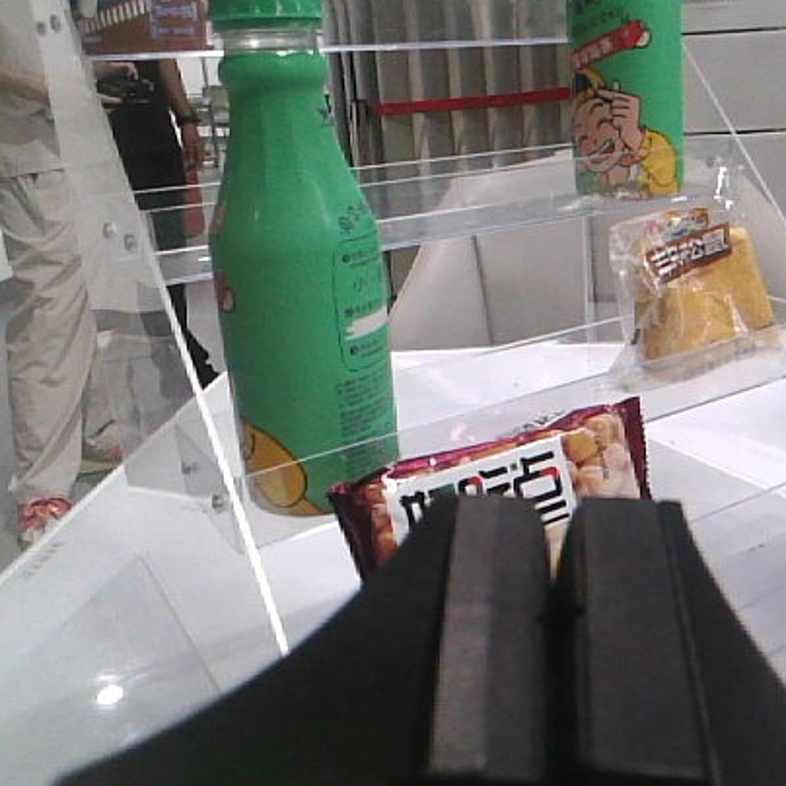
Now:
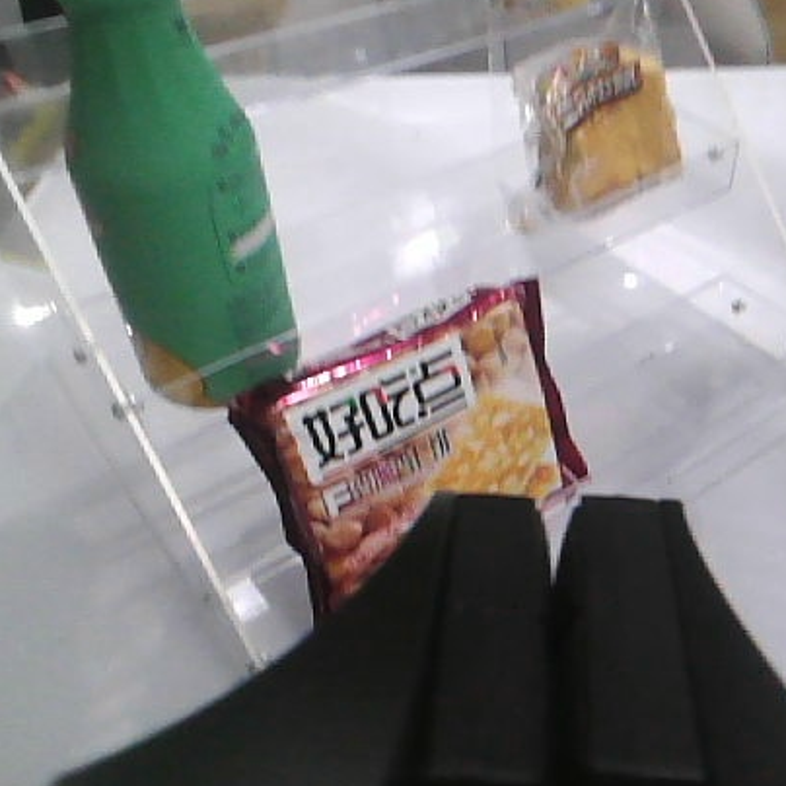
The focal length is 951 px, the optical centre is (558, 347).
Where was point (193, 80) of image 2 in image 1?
[329, 163]
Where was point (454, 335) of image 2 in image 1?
[555, 437]
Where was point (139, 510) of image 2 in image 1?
[209, 678]
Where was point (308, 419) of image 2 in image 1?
[406, 499]
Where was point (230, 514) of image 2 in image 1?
hidden
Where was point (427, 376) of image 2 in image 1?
[527, 474]
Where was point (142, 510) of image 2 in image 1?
[214, 678]
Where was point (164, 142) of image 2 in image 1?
[297, 212]
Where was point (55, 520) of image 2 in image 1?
[121, 686]
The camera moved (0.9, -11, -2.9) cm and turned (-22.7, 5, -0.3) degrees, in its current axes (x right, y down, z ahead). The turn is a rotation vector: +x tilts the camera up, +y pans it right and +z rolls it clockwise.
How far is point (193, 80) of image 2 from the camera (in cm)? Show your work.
Same point in image 1: (329, 163)
Lens distortion: small
Corrected for the turn = (329, 163) rotated by (22.7, -5, 0.3) degrees = (189, -301)
Shift in y = -301 - 80 = -381 px
Pixels from centre = -301 - 347 = -648 px
Depth = (focal length * move down - pixels from centre * move ahead) / shift = (951 * (-11) - (-648) * (-2.9)) / (-381) = (-10461 - 1879.2) / (-381) = -12340.2 / (-381) = 32.4 cm
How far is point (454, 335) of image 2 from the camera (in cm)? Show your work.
Same point in image 1: (555, 437)
Lens distortion: small
Corrected for the turn = (555, 437) rotated by (22.7, -5, 0.3) degrees = (469, 50)
Shift in y = 50 - 335 = -285 px
Pixels from centre = 50 - 347 = -297 px
Depth = (focal length * move down - pixels from centre * move ahead) / shift = (951 * (-11) - (-297) * (-2.9)) / (-285) = (-10461 - 861.3) / (-285) = -11322.3 / (-285) = 39.7 cm
